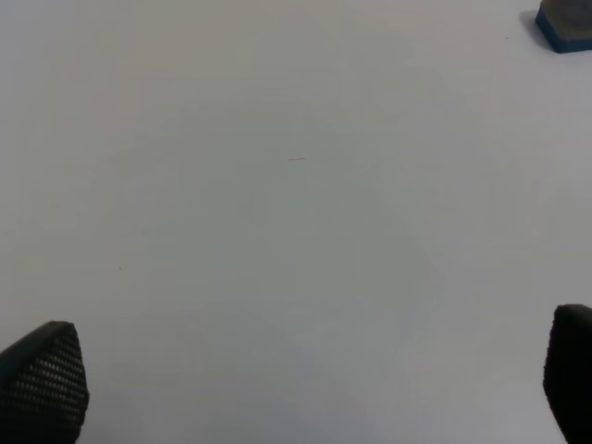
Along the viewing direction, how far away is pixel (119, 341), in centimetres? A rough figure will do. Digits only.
37
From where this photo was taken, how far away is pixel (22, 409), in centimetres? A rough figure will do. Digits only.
10
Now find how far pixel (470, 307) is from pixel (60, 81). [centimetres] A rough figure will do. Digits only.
39
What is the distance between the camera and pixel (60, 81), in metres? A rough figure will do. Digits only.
0.50
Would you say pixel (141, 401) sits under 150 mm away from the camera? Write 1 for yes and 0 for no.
0
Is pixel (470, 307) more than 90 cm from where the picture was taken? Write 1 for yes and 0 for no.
0
